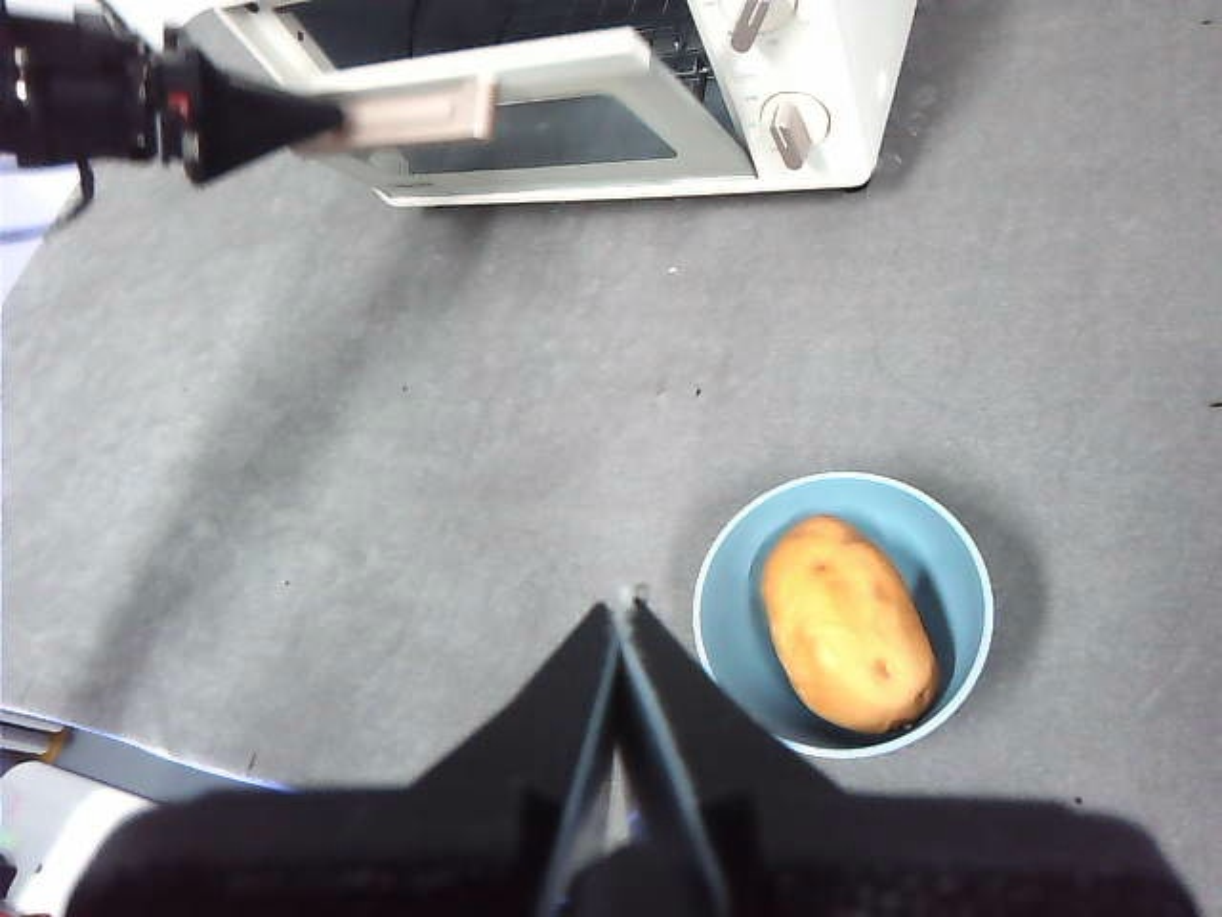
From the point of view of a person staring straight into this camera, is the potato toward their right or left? left
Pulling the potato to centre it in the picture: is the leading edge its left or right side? left
